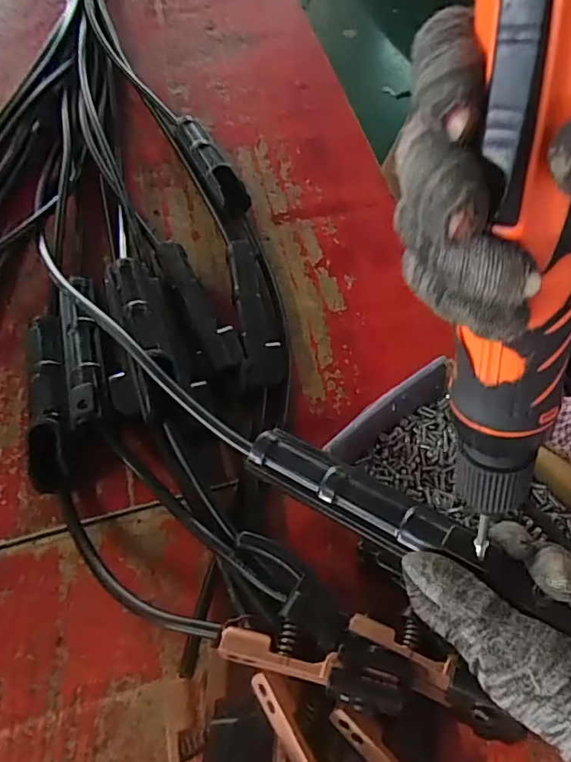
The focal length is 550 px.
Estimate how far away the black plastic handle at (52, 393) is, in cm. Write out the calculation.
Endpoints: (52, 315), (52, 494)
True size: about 14.2 cm
Apparent size = 494 - 315 = 179 px
Depth = focal length * true size / apparent size = 550 * 14.2 / 179 = 43.6 cm
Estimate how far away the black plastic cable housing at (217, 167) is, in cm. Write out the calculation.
Endpoints: (182, 116), (241, 216)
True size: about 12.3 cm
Apparent size = sqrt((241 - 182)^2 + (216 - 116)^2) = 116 px
Depth = focal length * true size / apparent size = 550 * 12.3 / 116 = 58.3 cm
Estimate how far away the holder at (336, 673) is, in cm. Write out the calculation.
Endpoints: (229, 624), (410, 692)
True size: about 10.7 cm
Apparent size = sqrt((410 - 229)^2 + (692 - 624)^2) = 193 px
Depth = focal length * true size / apparent size = 550 * 10.7 / 193 = 30.5 cm
